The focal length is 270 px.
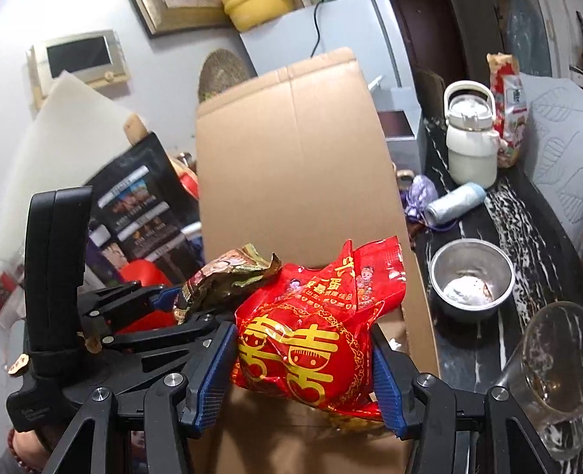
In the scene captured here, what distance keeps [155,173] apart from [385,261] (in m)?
0.293

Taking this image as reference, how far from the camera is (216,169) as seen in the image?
31.2cm

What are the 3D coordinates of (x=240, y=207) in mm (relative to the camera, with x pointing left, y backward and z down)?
(58, -297, -34)

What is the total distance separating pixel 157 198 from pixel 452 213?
416mm

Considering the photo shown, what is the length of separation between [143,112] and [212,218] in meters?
0.425

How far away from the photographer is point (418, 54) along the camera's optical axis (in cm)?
251.3

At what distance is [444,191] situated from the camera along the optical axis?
16.72 inches

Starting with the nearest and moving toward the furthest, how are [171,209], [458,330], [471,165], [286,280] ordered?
1. [286,280]
2. [458,330]
3. [171,209]
4. [471,165]

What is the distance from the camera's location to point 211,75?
1.534 ft

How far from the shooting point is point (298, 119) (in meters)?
0.279

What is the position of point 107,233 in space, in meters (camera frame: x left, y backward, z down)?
(0.251, -0.298, -0.010)

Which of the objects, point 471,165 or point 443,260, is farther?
point 471,165

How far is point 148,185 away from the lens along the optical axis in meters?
0.297

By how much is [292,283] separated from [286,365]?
0.185 ft

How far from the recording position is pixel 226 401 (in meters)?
0.266

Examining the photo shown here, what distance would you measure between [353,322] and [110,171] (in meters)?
0.338

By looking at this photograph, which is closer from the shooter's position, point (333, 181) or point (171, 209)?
point (333, 181)

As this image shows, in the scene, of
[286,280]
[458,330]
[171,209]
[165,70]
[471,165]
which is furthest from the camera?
[165,70]

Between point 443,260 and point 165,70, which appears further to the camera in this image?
point 165,70

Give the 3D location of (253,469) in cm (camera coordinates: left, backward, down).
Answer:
(4.2, -19.3, 23.8)

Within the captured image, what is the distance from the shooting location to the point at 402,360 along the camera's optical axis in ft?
0.271

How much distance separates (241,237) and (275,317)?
0.650ft

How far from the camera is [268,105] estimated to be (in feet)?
0.966
